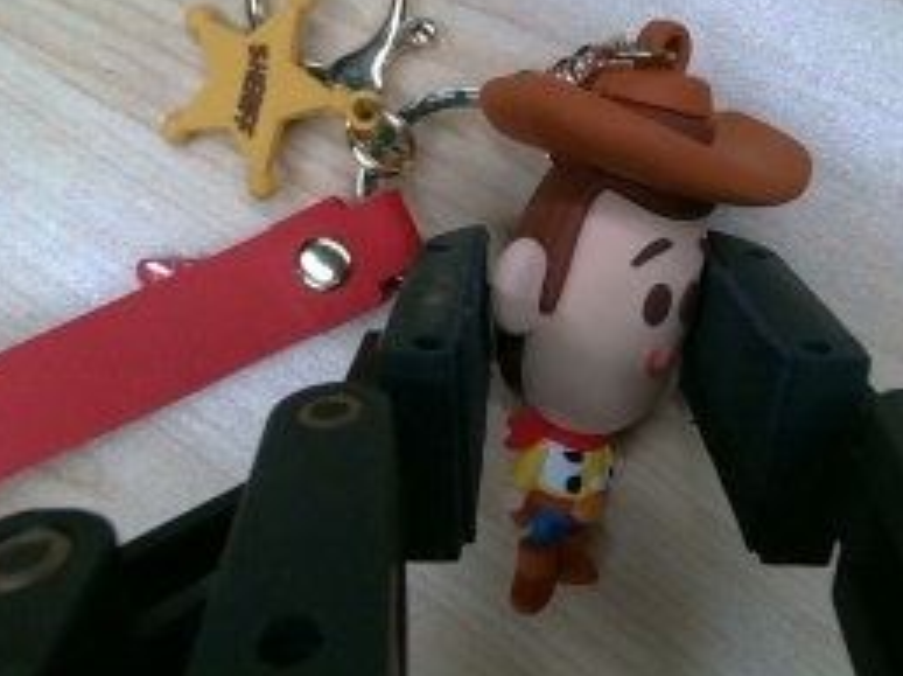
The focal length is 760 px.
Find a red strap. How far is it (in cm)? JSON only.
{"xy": [50, 394], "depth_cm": 10.4}
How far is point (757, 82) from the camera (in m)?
0.111
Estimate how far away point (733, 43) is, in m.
0.111
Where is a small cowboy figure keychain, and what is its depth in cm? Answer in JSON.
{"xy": [659, 155], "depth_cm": 7.6}
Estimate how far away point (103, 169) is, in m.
0.112
